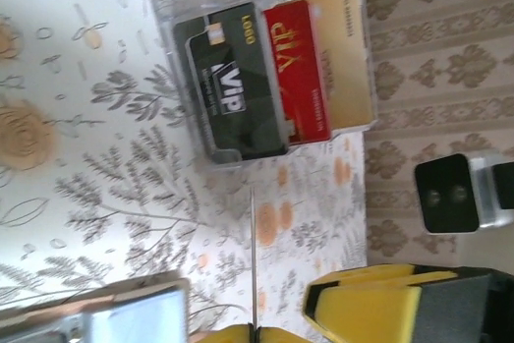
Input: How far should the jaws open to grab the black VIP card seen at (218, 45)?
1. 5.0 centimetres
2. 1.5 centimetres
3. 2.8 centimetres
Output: 1
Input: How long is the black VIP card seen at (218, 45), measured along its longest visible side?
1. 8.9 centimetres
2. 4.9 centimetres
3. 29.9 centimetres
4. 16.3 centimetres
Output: 1
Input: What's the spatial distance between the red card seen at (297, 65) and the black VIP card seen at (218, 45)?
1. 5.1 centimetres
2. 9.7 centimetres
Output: 1
